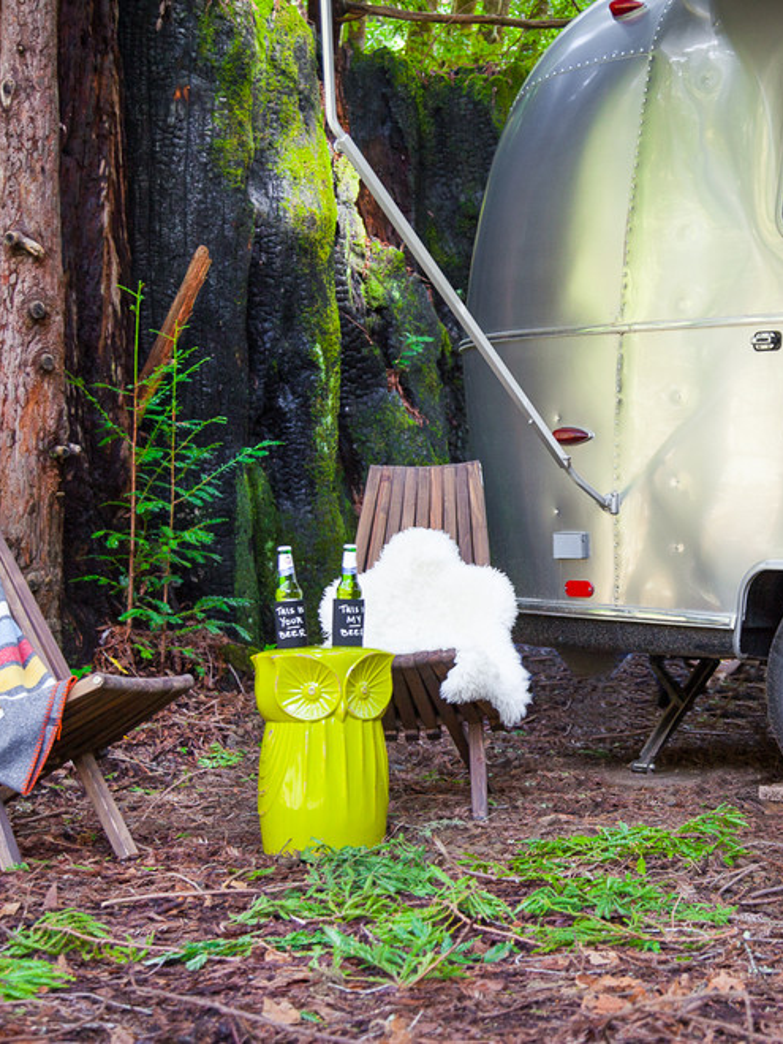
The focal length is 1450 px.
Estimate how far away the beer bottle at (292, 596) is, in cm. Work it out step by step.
Edge pixels: (284, 545), (292, 647)
Real size ≈ 33.5 cm
Size in pixels = sqrt((292 - 284)^2 + (647 - 545)^2) = 102 px
Depth = focal length * real size / size in pixels = 1450 * 33.5 / 102 = 476.2 cm
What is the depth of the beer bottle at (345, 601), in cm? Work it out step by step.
Edge pixels: (351, 543), (346, 646)
Real size ≈ 34.4 cm
Size in pixels = sqrt((351 - 346)^2 + (646 - 543)^2) = 103 px
Depth = focal length * real size / size in pixels = 1450 * 34.4 / 103 = 484.3 cm
